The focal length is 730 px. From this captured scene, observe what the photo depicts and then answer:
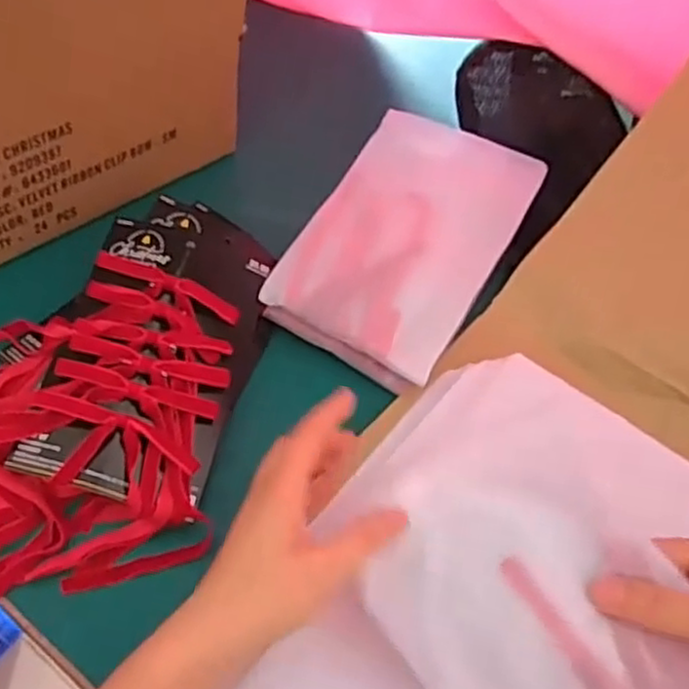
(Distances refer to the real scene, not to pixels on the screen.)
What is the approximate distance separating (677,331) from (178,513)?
1.188ft

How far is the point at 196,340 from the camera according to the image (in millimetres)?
480

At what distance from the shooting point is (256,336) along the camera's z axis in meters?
0.528

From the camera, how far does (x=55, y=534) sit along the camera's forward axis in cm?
42.1

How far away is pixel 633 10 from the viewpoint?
0.649 meters

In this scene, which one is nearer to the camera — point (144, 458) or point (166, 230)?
point (144, 458)

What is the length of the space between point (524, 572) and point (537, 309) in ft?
0.823

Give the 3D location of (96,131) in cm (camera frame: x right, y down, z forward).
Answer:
(-18.1, -15.3, 51.6)

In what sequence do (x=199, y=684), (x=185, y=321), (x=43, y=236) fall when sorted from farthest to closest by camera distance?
(x=43, y=236) → (x=185, y=321) → (x=199, y=684)

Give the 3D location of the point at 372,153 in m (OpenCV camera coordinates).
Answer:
(0.017, -0.149, 0.601)

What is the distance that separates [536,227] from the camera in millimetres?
619

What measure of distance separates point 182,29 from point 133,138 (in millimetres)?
84

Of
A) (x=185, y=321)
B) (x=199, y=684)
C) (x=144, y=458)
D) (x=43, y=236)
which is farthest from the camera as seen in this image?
(x=43, y=236)

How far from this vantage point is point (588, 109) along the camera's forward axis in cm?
67.6

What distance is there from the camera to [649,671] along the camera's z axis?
0.341 meters

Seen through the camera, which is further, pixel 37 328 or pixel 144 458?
pixel 37 328

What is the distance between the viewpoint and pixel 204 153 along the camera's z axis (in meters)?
0.609

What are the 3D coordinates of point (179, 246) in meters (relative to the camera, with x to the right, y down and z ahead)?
(-0.121, -0.070, 0.518)

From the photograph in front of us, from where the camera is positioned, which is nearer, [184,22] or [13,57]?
[13,57]

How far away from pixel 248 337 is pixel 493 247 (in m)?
0.194

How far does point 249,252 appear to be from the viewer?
1.775 ft

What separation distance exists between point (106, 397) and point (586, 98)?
48.7 cm

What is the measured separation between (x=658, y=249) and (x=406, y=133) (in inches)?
8.06
